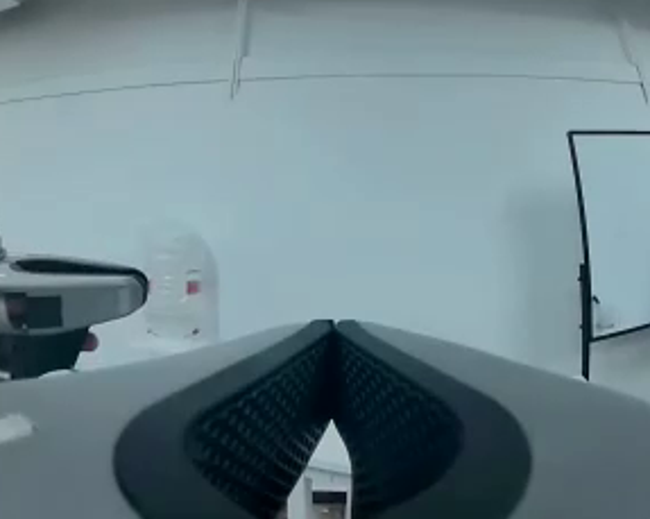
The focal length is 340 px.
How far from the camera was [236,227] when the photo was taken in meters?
1.633

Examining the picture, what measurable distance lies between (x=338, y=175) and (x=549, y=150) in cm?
109.6

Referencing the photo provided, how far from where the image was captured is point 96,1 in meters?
1.724

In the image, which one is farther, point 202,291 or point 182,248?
point 202,291

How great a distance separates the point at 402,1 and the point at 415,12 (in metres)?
0.114

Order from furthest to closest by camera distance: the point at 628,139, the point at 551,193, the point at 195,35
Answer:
1. the point at 195,35
2. the point at 551,193
3. the point at 628,139

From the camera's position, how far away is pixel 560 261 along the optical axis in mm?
1487

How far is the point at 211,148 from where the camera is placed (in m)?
1.641

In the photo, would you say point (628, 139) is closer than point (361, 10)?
Yes

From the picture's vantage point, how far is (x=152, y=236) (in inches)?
56.08

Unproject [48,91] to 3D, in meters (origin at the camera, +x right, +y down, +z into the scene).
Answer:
(-1.876, -0.980, 1.751)

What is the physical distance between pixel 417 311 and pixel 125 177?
163.7 cm

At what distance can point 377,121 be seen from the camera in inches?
61.37

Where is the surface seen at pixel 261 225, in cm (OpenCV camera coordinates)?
(-30.2, -15.4, 162.1)

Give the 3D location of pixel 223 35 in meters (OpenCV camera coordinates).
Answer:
(-0.612, -1.243, 1.632)

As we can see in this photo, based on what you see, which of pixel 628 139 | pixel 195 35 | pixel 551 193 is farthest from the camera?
pixel 195 35

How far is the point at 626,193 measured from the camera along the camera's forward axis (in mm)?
1162

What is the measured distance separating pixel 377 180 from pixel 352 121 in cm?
32.4

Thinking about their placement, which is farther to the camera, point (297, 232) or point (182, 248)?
point (297, 232)

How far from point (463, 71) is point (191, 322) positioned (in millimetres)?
1819

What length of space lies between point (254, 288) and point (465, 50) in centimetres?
164.6

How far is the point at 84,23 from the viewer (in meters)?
1.729

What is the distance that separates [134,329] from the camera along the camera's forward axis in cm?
156.1
